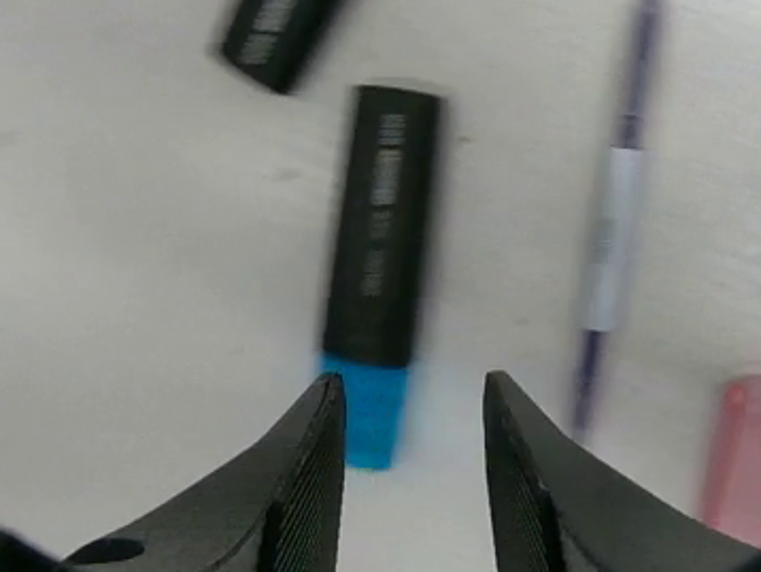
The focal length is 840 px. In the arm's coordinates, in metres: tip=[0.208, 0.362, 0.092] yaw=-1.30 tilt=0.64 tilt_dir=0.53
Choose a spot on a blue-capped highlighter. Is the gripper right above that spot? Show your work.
Blue-capped highlighter: at (381, 232)
Going straight down, the gripper lands at: (476, 265)
Gap right in the picture ~ -0.023 m
Gap up in the picture ~ 0.012 m
Picture right, in the arm's axes = (cos(yaw), sin(yaw)) = (cos(-1.30), sin(-1.30)) = (0.267, -0.964)
Picture up, in the arm's axes = (-sin(yaw), cos(yaw)) = (0.964, 0.267)
Move = gap right * picture right + gap up * picture up = -0.023 * (0.267, -0.964) + 0.012 * (0.964, 0.267) = (0.005, 0.025) m
Target = tip + move = (0.208, 0.362) + (0.005, 0.025) = (0.213, 0.387) m
Length of the move = sqrt(0.005**2 + 0.025**2) = 0.025 m
Lined up (within 0.02 m)? 0.025 >= 0.02, so no
